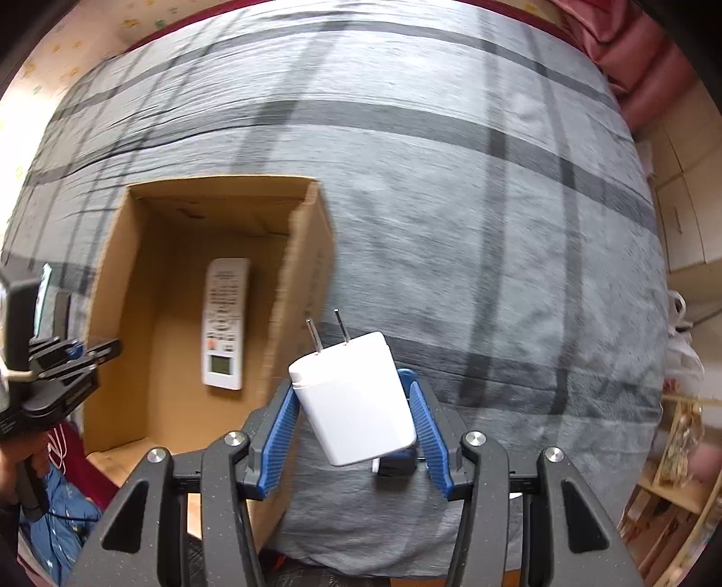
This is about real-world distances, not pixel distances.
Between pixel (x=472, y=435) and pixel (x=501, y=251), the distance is 10 in.
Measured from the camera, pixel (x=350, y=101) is 12 in away.
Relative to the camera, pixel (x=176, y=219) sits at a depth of 10 in.
